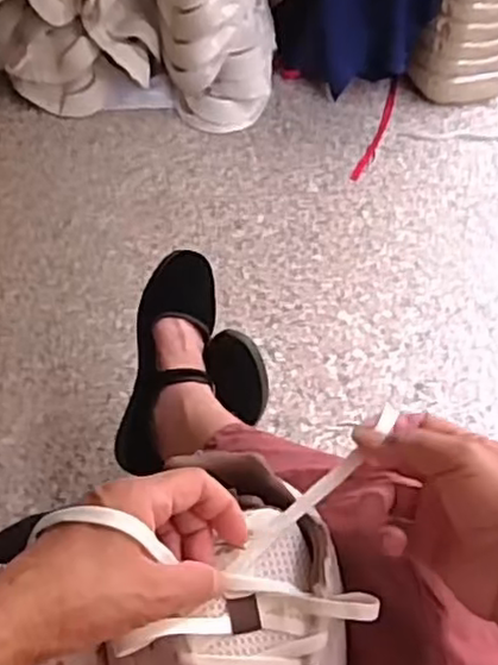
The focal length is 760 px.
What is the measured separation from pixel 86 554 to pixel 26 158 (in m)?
1.031

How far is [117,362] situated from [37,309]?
0.143 m

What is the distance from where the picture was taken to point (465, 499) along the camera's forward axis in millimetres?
349

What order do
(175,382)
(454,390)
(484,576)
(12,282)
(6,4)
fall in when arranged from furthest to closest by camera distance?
(6,4), (12,282), (454,390), (175,382), (484,576)

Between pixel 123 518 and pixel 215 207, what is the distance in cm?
89.1

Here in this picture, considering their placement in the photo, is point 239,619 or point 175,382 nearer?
point 239,619

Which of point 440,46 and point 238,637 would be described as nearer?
point 238,637

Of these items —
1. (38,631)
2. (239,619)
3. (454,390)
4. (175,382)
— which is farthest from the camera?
(454,390)

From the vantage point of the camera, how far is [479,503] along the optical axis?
1.124ft

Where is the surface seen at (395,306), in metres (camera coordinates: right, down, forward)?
(0.205, -0.032, 1.074)

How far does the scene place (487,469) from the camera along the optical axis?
0.347 metres

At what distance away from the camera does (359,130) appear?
4.246 ft

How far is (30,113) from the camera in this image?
4.328 feet

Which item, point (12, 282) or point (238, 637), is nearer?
point (238, 637)

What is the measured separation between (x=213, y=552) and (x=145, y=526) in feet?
0.209

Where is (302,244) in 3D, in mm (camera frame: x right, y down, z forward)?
(79, -123, 1144)

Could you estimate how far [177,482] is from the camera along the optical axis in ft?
1.210

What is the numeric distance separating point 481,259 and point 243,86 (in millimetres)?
475

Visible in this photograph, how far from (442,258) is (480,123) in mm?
311

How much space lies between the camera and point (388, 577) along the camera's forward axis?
1.366 ft

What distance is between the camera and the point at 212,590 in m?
0.367

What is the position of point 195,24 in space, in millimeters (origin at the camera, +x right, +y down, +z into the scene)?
(-79, -456, 1234)

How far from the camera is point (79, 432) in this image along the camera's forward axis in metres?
0.959
